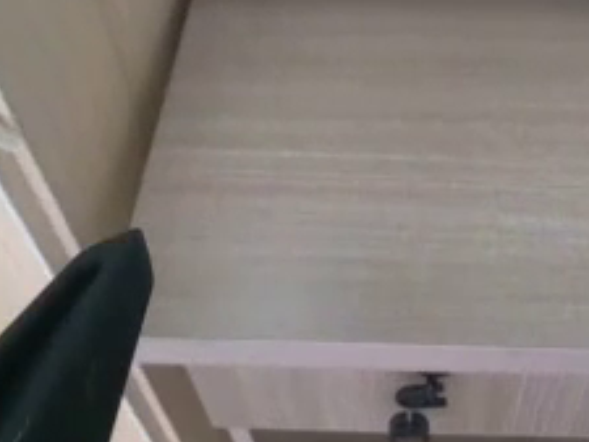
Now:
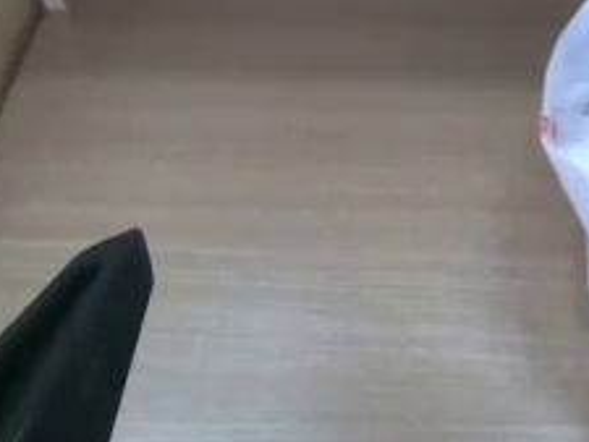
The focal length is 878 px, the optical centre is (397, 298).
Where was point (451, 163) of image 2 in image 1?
out of view
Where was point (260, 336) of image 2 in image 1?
[458, 230]
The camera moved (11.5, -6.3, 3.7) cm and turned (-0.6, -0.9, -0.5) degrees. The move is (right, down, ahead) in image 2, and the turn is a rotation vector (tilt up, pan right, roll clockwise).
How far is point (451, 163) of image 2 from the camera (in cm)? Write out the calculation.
Same point in image 1: out of view, so can't triangulate
Depth ≈ 52.1 cm
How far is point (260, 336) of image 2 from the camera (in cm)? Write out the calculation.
Same point in image 1: (458, 230)
Lens distortion: small
With the camera's turn undone = (458, 230) rotated by (0.6, 0.9, 0.5) degrees = (473, 221)
Disparity in x = 473 − 260 = 213 px
Pixels from centre = 473 − 397 = 76 px
Depth = (focal length × move right − pixels from centre × move ahead) ÷ disparity = (878 × 11.5 − 76 × 3.7) ÷ 213 = (10097 − 281.2) ÷ 213 = 9815.8 ÷ 213 = 46.1 cm
